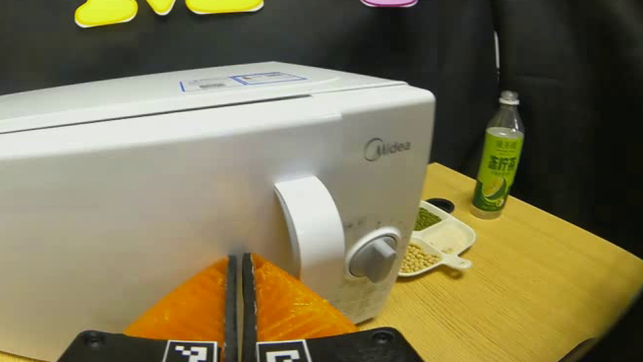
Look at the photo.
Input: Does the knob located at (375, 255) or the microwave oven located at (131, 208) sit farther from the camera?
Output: The knob
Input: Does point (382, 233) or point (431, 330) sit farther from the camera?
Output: Point (431, 330)
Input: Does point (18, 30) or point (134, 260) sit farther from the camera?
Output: Point (18, 30)
